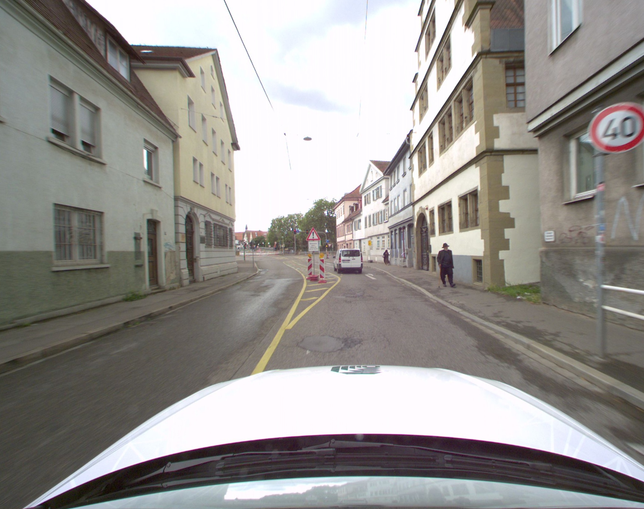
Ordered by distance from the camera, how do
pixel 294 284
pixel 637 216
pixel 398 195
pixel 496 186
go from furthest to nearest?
1. pixel 398 195
2. pixel 294 284
3. pixel 496 186
4. pixel 637 216

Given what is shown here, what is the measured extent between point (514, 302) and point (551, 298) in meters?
1.07

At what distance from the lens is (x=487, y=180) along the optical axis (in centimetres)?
959

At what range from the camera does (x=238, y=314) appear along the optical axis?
8.27 m

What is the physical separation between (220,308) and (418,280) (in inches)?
366

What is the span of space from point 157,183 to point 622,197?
1514 cm

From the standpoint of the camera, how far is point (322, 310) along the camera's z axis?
8.17 metres

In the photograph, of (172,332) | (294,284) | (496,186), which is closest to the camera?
(172,332)

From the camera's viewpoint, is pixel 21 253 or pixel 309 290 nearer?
pixel 21 253

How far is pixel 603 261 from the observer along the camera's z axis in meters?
4.98

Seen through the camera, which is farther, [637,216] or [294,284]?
[294,284]

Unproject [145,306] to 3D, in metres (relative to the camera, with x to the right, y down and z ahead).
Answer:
(-5.36, 1.57, 9.89)

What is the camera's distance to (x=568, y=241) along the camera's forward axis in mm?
5940

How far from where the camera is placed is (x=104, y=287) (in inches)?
397

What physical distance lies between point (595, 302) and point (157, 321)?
9.83 meters

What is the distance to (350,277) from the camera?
18.8 m

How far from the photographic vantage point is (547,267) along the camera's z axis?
6.59m

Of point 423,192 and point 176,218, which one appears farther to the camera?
point 423,192

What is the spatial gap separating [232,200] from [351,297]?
1872cm

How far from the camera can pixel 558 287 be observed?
6.27m

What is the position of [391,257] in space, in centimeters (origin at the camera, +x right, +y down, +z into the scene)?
(724, 28, 3023)

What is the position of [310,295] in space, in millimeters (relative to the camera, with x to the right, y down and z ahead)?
(-365, 1493, 11151)

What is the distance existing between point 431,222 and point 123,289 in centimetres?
1450
